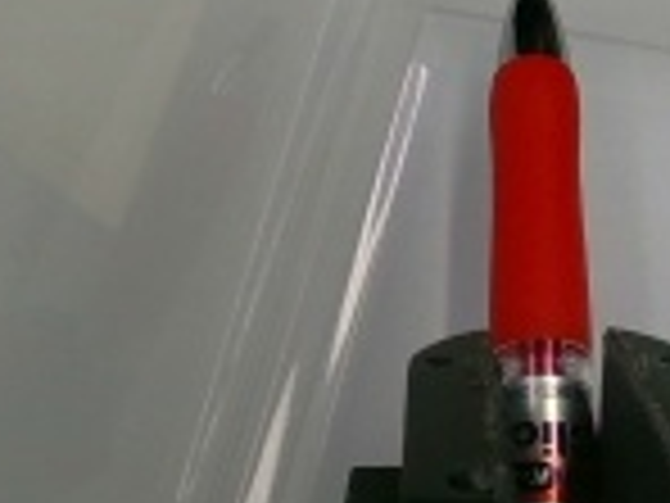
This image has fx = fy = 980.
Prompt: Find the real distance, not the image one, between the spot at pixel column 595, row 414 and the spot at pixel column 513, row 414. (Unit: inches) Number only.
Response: 0.4

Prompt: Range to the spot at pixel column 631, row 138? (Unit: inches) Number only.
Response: 5.7

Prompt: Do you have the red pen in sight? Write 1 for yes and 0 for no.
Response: 1

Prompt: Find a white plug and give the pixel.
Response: no white plug visible

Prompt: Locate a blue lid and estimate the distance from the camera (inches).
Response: not in the image

